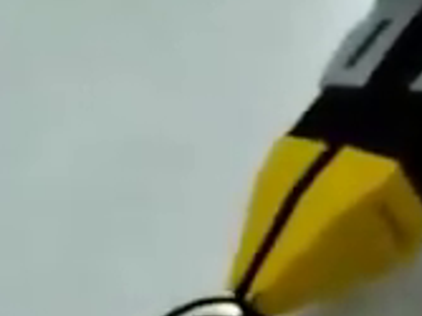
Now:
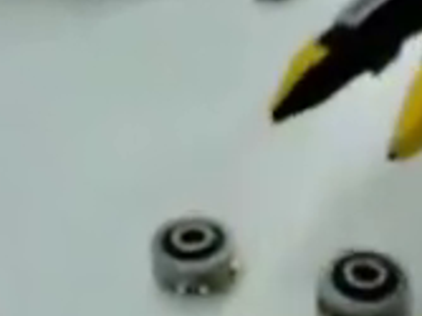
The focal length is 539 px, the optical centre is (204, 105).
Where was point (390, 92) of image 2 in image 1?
out of view
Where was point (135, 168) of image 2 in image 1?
[105, 184]
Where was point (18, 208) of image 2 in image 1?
out of view
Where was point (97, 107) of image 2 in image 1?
[51, 79]
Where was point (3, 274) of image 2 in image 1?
out of view
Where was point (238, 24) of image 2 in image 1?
out of view
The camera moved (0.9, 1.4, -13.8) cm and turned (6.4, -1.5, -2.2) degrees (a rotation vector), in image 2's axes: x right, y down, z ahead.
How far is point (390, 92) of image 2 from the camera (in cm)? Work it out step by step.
In image 1: out of view, so can't triangulate
Depth by eye ≈ 43.7 cm
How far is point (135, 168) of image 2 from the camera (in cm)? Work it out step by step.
In image 1: (105, 184)
Lens distortion: small
Corrected for the turn = (105, 184) rotated by (-6.4, 1.5, 2.2) degrees = (113, 243)
Disparity in y = 243 - 168 = 75 px
Pixels from centre = 243 - 105 = 138 px
Depth = (focal length × move down - pixels from centre × move ahead) / disparity = (539 × 1.4 - 138 × (-13.8)) / 75 = (754.6 - (-1904.4)) / 75 = 2659 / 75 = 35.5 cm
